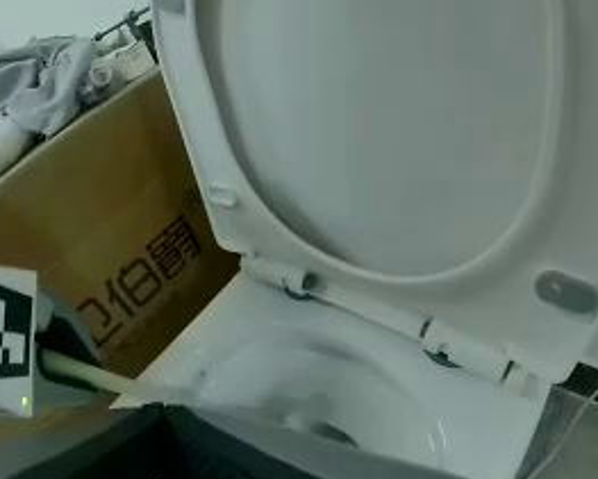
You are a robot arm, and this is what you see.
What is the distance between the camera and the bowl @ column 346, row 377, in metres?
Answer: 0.406 m, roughly.
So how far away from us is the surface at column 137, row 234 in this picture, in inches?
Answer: Maybe 16.4 in.
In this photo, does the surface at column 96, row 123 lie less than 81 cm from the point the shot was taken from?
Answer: Yes.
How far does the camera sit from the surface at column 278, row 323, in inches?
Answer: About 15.3 in.
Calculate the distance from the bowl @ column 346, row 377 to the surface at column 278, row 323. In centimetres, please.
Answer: It's about 10.5 cm.
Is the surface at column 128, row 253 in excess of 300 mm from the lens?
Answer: Yes.
